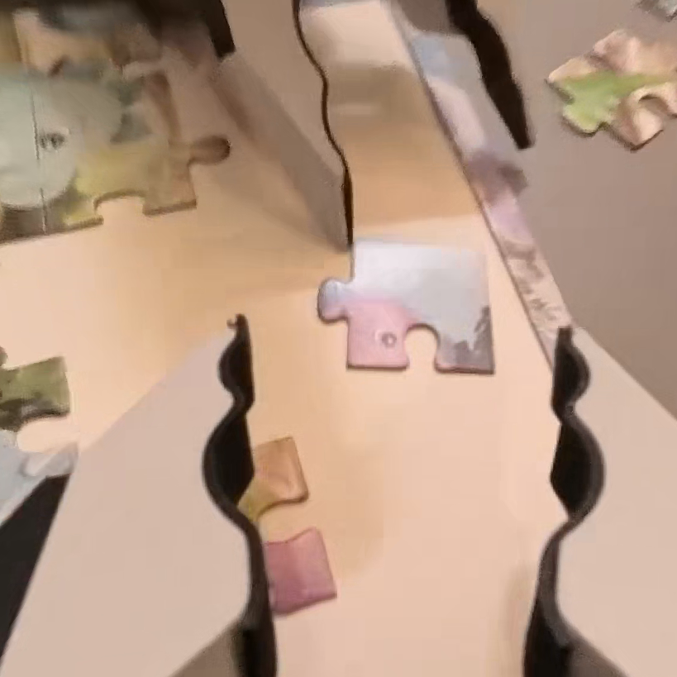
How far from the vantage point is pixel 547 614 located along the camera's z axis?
0.070m

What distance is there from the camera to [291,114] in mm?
198

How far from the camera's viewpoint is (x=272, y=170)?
0.788 feet

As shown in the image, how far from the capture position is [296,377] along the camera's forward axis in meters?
0.203

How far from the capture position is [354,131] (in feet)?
0.817

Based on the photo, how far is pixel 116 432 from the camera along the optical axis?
0.102 metres

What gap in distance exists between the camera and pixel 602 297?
0.215 meters

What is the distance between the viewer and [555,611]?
0.225 feet
